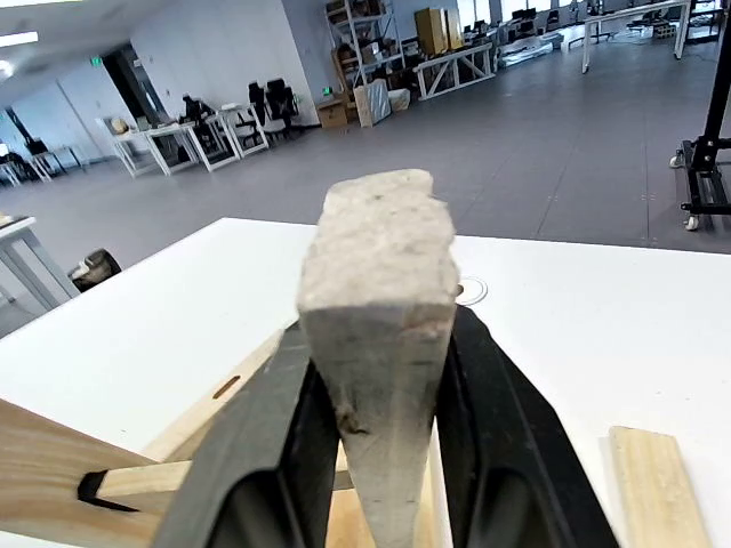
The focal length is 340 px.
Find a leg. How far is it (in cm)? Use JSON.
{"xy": [382, 297], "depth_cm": 5.7}
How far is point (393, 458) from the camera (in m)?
0.084
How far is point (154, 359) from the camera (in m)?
0.428
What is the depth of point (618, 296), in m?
0.311
